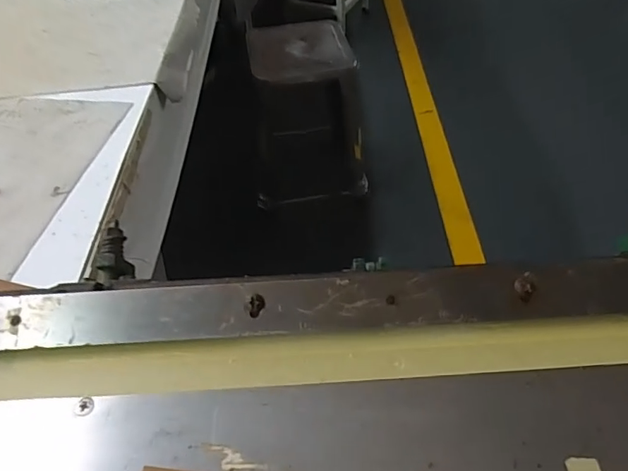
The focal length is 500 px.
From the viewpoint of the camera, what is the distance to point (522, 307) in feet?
1.12

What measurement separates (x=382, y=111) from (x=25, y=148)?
1.98 m

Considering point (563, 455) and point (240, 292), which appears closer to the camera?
point (563, 455)

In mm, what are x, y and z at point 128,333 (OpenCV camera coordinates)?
(-126, 67, 342)

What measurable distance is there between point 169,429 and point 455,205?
1.50 metres

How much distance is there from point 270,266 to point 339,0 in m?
1.42

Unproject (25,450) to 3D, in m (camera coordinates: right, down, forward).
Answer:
(-0.173, 0.129, 0.302)

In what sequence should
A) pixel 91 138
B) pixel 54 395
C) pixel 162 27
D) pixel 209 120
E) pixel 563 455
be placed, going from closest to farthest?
1. pixel 563 455
2. pixel 54 395
3. pixel 91 138
4. pixel 162 27
5. pixel 209 120

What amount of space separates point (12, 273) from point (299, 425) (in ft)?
1.34

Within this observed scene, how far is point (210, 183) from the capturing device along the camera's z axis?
2.08 metres

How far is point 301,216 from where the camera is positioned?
1.81 meters

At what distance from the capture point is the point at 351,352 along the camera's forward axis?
0.34 metres

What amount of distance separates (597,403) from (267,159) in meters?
1.57

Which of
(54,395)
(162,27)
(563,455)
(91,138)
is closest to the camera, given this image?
(563,455)

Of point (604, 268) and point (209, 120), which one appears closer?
point (604, 268)

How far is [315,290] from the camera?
343 millimetres

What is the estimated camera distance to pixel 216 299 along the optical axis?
34.4 cm

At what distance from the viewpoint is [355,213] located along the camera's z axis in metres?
1.76

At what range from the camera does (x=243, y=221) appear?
1.85 m

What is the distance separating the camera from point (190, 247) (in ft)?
6.17

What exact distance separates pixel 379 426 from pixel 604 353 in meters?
0.15

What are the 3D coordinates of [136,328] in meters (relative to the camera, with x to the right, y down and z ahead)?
(-0.121, 0.064, 0.344)

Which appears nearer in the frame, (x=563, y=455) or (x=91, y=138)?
(x=563, y=455)
